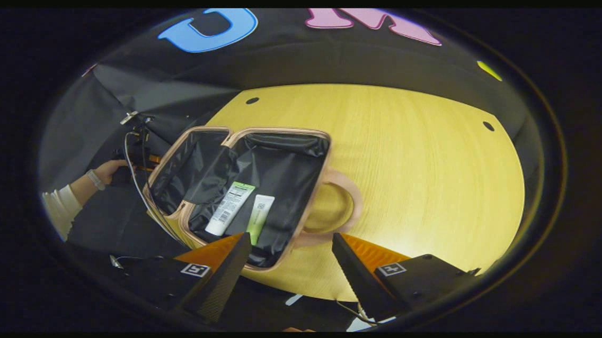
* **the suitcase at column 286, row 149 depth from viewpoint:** 358 mm
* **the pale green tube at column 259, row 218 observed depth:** 292 mm
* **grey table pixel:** no grey table visible
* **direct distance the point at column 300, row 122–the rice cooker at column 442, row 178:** not visible
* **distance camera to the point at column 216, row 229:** 278 mm
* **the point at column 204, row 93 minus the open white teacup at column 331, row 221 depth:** not found
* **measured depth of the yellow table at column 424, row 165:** 285 mm
